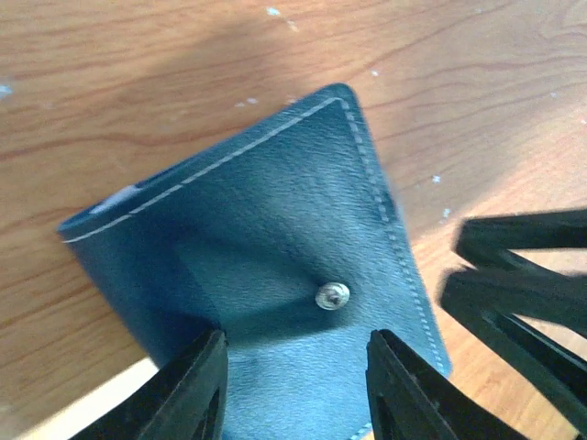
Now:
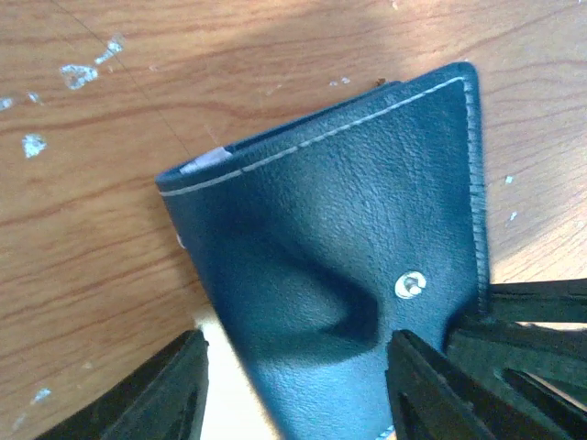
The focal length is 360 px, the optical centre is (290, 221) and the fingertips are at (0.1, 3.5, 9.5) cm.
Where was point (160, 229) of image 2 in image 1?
[70, 262]
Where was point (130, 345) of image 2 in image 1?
[51, 381]
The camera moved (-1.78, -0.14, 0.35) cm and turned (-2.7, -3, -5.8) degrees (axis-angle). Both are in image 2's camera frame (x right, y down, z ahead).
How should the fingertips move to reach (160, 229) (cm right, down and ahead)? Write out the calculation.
Same point in image 1: (70, 262)
Lens distortion: small
Without the rotation = (70, 262) rotated by (2.7, 3, 5.8) degrees = (94, 223)
Parallax in x = 94 − 160 = -66 px
Pixels from centre = 94 − 290 = -196 px
Depth = (focal length × move right − pixels from centre × move ahead) / parallax = (360 × (-1.78) − (-196) × 0.35) / (-66) = (-640.8 − (-68.6)) / (-66) = -572.2 / (-66) = 8.7 cm
Right of the camera = (x − centre x) × depth / focal length = (160 − 290) × 8.7 / 360 = -3.1 cm
Down from the camera = (y − centre y) × depth / focal length = (229 − 221) × 8.7 / 360 = 0.2 cm
From the fingertips = (right, down, depth) − fingertips = (-3.1, 0.2, 8.7) − (0.1, 3.5, 9.5) = (-3.2, -3.3, -0.8) cm
Between the fingers? no
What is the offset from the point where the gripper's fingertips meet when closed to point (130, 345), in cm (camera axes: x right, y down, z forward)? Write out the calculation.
Same point in image 1: (51, 381)
Lens distortion: small
Without the rotation = (51, 381) rotated by (2.7, 3, 5.8) degrees = (68, 334)
Parallax in x = 68 − 130 = -62 px
Pixels from centre = 68 − 290 = -222 px
Depth = (focal length × move right − pixels from centre × move ahead) / parallax = (360 × (-1.78) − (-222) × 0.35) / (-62) = (-640.8 − (-77.7)) / (-62) = -563.1 / (-62) = 9.1 cm
Right of the camera = (x − centre x) × depth / focal length = (130 − 290) × 9.1 / 360 = -4.0 cm
Down from the camera = (y − centre y) × depth / focal length = (345 − 221) × 9.1 / 360 = 3.1 cm
From the fingertips = (right, down, depth) − fingertips = (-4.0, 3.1, 9.1) − (0.1, 3.5, 9.5) = (-4.1, -0.4, -0.4) cm
Between the fingers? maybe
